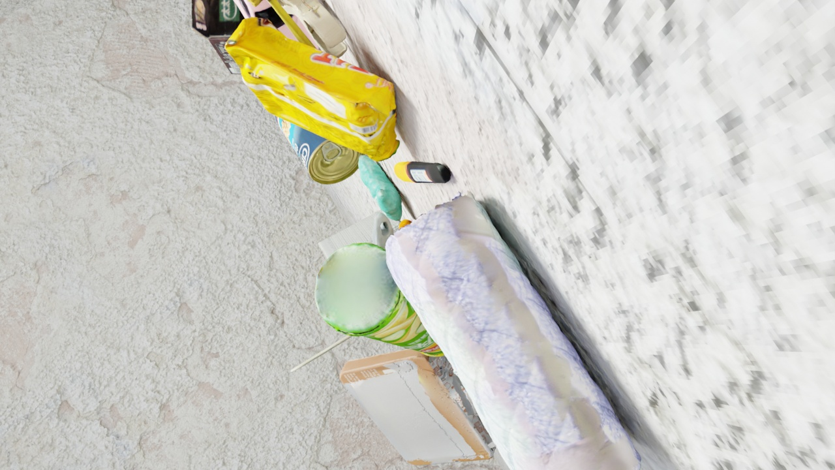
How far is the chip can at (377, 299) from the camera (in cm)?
53.6
